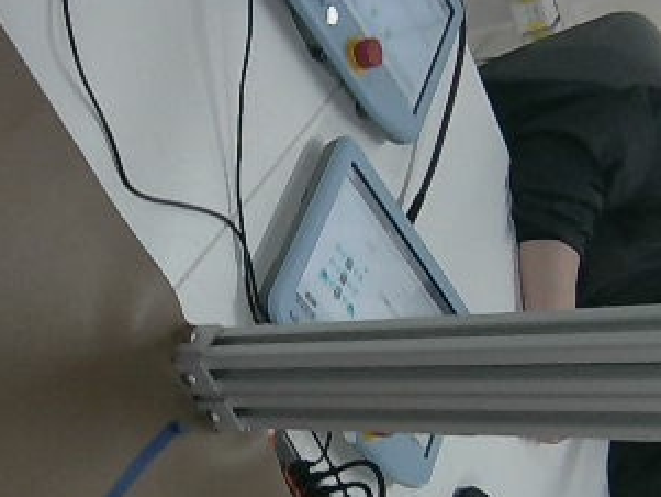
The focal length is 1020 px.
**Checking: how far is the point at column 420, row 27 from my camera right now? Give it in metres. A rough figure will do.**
1.07 m.

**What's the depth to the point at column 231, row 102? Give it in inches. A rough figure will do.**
33 in.

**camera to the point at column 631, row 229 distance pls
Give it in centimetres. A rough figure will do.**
138 cm.

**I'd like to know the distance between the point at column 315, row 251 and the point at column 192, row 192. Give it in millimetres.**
134 mm.

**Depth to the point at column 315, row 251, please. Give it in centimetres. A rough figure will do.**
88 cm.

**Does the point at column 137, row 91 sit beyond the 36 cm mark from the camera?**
Yes.

